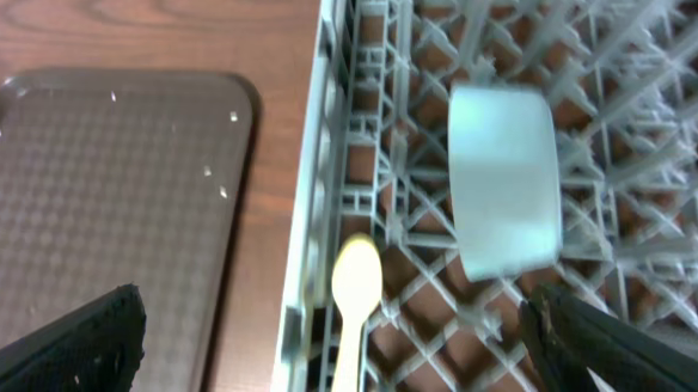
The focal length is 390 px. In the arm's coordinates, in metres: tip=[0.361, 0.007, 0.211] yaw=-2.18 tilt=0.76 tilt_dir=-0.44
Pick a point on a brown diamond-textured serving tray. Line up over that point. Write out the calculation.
Brown diamond-textured serving tray: at (93, 193)
Spot straight below the gripper: (369, 309)
Offset right in the image ≈ -0.260 m
Offset up in the image ≈ 0.099 m
Image right, in the arm's axes = (cos(yaw), sin(yaw)) = (cos(-2.18), sin(-2.18)) = (-0.572, -0.820)
Image up, in the arm's axes = (-sin(yaw), cos(yaw)) = (0.820, -0.572)
Move = offset right × image right + offset up × image up = -0.260 × (-0.572, -0.820) + 0.099 × (0.820, -0.572) = (0.230, 0.157) m
New position = tip + move = (0.361, 0.007) + (0.230, 0.157) = (0.591, 0.164) m
Length of the move = √(0.230² + 0.157²) = 0.278 m
Lined up before moving (within 0.02 m)? 0.278 ≥ 0.02, so no
